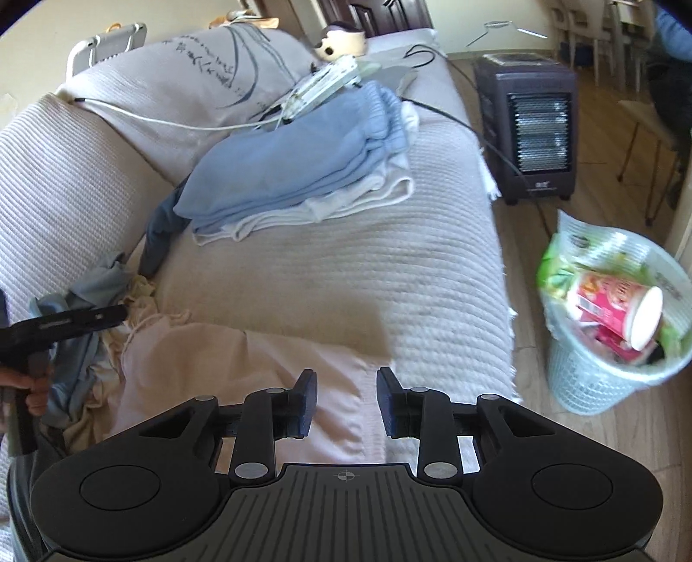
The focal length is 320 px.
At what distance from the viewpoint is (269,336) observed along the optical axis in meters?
0.273

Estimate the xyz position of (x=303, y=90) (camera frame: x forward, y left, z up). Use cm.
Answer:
(53.6, 8.9, 41.2)

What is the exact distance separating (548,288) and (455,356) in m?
0.229

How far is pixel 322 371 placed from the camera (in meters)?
0.232

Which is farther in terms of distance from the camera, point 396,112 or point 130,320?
point 130,320

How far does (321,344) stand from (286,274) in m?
0.118

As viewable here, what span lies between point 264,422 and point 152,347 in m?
0.322

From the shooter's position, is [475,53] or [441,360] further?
[475,53]

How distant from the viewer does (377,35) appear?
255.3cm

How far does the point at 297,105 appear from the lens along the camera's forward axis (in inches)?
21.57

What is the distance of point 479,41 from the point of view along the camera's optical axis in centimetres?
220.1

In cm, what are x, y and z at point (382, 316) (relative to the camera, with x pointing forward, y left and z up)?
(26.7, -2.8, -1.4)

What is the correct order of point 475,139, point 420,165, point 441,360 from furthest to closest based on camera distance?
point 475,139 → point 420,165 → point 441,360

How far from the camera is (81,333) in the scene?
0.293 m

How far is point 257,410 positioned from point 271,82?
4.211 ft

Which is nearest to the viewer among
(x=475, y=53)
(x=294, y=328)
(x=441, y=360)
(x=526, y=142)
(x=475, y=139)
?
(x=441, y=360)

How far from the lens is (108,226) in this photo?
18.91 inches

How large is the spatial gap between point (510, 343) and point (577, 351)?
5.22 inches

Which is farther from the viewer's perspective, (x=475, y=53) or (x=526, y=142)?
(x=475, y=53)

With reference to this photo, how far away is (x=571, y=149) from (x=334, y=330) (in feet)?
2.871

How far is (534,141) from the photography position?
0.689 m

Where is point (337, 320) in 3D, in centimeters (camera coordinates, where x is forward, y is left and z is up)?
(27.9, 0.9, -1.8)

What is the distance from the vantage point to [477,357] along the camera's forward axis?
0.243 m
